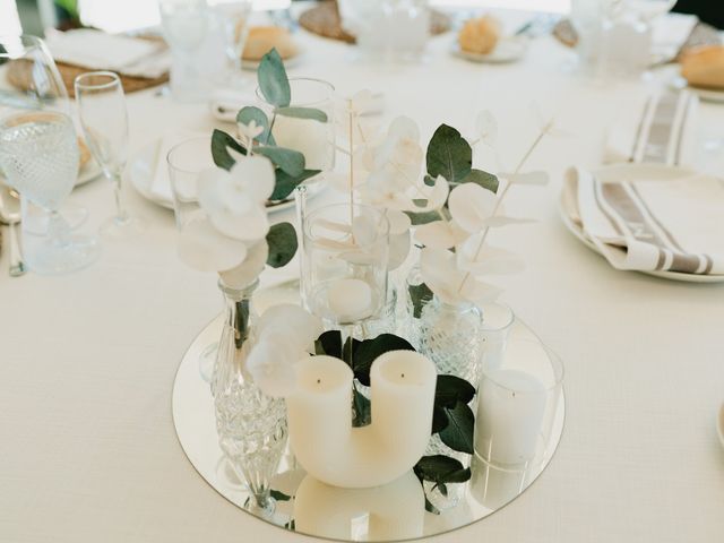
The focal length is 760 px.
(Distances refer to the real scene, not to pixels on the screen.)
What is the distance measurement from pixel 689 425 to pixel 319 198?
594 mm

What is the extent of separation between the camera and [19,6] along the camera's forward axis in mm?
2711

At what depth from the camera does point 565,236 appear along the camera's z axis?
3.42 feet

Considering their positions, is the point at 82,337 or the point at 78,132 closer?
the point at 82,337

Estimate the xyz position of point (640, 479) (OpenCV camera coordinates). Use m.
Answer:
(0.25, 0.18, 0.67)

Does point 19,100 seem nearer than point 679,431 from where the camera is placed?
No

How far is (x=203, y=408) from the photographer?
2.47 feet

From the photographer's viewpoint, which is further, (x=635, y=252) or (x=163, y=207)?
(x=163, y=207)

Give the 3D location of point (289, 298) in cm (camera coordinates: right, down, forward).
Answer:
(-9, 3, 91)

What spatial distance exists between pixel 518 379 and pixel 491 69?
1.09 metres

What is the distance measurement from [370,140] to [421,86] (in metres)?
0.89

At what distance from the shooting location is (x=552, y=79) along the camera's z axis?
1.55 meters

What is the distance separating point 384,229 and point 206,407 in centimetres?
29

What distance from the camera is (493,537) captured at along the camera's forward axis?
617mm

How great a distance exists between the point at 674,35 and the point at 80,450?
152 centimetres

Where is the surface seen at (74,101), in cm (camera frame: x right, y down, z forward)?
(-51, -30, 135)

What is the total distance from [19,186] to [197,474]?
0.46m

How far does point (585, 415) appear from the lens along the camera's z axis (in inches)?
29.3

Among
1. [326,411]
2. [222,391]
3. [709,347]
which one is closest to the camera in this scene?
[326,411]

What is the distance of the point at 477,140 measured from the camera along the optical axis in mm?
643

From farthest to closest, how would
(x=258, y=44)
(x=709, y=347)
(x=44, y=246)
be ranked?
(x=258, y=44)
(x=44, y=246)
(x=709, y=347)

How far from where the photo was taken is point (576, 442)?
2.33 ft

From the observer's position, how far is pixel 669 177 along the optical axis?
3.79ft
